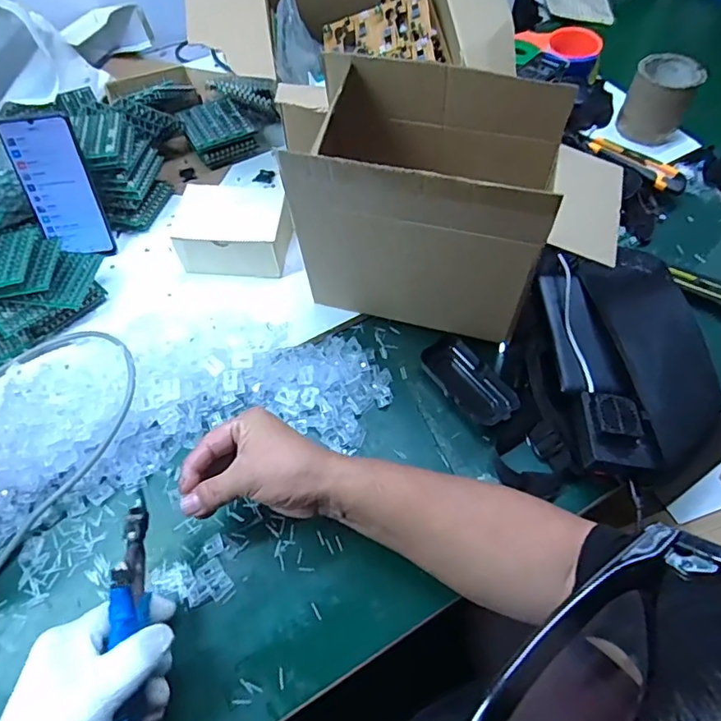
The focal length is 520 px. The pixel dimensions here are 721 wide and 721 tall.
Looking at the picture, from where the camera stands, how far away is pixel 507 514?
42.6 centimetres

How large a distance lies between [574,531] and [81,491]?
0.44 meters

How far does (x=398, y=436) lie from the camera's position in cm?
54.8

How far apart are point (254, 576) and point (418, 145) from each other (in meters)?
0.44

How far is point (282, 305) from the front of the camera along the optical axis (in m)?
0.61

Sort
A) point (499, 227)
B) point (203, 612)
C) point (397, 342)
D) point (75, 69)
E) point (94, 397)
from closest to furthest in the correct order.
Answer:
point (499, 227), point (203, 612), point (94, 397), point (397, 342), point (75, 69)

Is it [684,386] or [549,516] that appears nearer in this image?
[549,516]

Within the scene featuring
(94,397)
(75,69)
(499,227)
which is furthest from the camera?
(75,69)

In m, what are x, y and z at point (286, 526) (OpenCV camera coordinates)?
(-0.070, 0.157, 0.499)

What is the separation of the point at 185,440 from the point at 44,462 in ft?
0.42

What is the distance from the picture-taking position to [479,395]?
560 millimetres

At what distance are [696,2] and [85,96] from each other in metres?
1.24

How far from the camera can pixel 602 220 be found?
0.44 meters

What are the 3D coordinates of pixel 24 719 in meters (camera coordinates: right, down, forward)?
(-0.222, 0.237, 0.350)

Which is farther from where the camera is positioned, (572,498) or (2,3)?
(2,3)

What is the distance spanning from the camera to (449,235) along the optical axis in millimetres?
444

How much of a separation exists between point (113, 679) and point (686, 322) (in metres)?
0.59

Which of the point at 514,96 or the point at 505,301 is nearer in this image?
the point at 514,96

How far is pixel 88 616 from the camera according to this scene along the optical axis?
0.40 meters

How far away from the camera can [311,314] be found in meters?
0.61

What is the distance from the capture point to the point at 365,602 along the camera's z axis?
0.47 metres

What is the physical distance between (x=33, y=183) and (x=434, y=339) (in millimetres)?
484

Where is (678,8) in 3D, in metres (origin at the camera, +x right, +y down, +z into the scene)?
(0.708, -0.783, 1.160)
